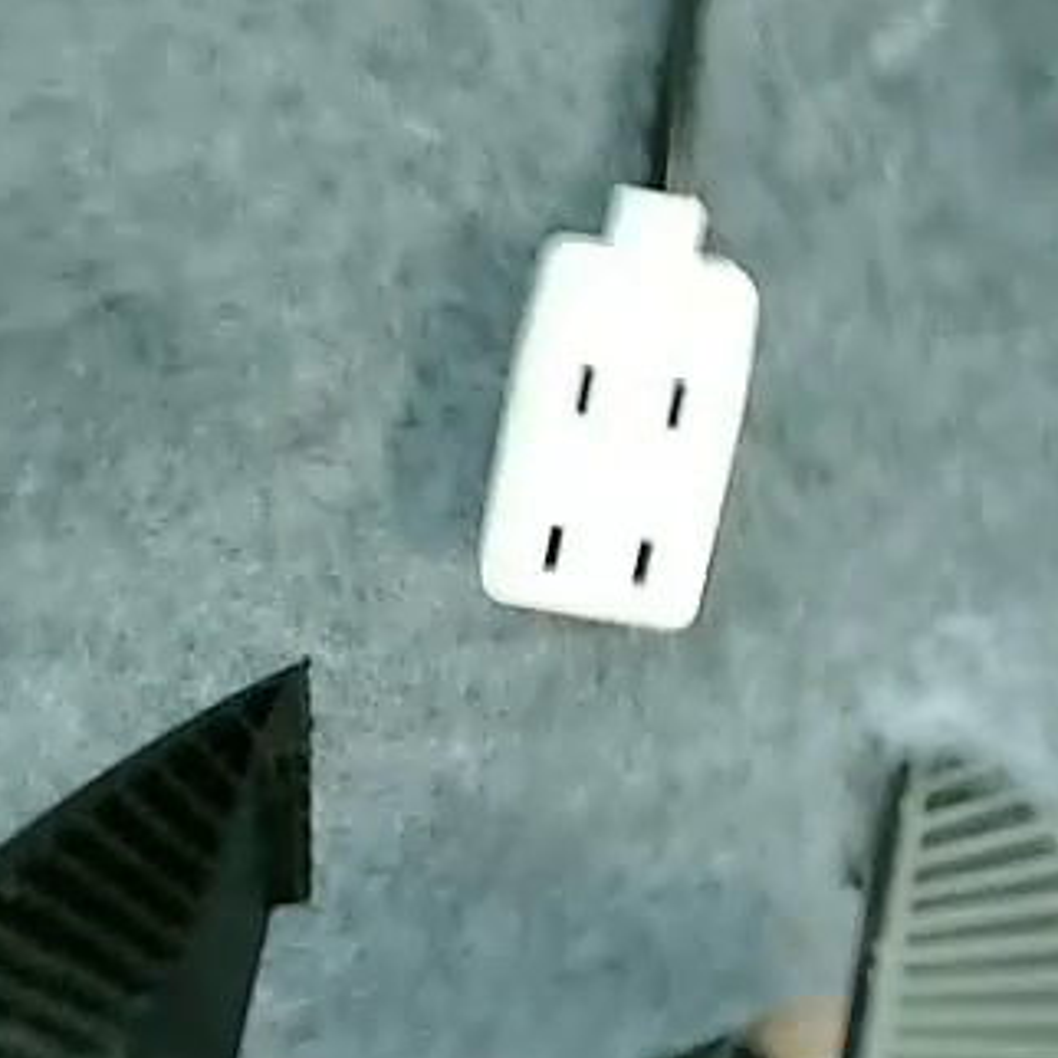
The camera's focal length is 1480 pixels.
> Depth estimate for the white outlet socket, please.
approximately 0.191 meters
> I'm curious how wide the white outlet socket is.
approximately 0.030 meters
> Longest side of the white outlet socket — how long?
approximately 0.056 meters
